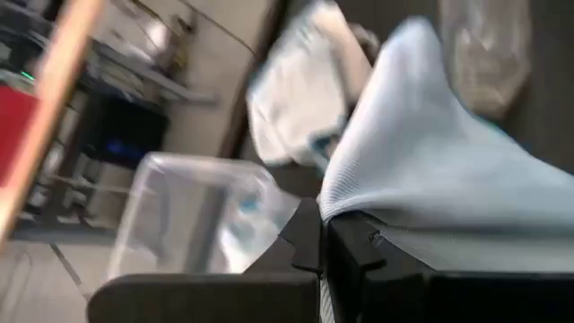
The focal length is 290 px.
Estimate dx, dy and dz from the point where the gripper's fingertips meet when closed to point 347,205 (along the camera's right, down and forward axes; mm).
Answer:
(9, -6, -14)

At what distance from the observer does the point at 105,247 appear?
2.394 m

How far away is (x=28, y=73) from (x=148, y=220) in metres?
2.373

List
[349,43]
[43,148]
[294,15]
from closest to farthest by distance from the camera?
[349,43] → [294,15] → [43,148]

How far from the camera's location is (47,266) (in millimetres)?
2937

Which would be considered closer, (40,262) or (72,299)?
(72,299)

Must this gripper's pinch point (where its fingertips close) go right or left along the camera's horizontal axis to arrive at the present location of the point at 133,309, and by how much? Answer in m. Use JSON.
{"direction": "left", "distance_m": 0.029}

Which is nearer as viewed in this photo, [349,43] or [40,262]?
[349,43]

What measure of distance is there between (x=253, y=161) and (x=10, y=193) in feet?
5.320

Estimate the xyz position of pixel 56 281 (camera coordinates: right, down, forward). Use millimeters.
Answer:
(-2209, 1103, 2719)

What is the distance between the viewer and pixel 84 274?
96.65 inches

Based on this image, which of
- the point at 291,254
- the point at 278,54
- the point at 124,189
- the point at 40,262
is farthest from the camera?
the point at 40,262

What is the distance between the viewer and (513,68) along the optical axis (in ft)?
0.813

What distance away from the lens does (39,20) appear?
80.60 inches

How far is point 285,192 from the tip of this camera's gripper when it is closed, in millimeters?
342

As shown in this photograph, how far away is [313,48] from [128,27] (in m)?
3.359

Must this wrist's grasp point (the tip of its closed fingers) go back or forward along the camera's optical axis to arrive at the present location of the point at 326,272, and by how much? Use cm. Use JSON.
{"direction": "back", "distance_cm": 2.3}

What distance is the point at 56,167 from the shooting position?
6.524 feet

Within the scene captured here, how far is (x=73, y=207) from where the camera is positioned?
2.384 m

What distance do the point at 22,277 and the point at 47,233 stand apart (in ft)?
7.455

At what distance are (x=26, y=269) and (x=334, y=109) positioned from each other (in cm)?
428.5

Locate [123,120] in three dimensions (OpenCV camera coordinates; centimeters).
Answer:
(-125.7, -33.2, 218.3)

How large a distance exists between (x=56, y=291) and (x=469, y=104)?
11.618 ft

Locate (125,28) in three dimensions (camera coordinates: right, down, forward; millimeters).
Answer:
(-1737, -1440, 3039)

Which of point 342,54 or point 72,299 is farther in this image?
point 72,299

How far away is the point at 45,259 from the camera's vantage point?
9.830ft

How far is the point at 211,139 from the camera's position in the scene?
6.653 ft
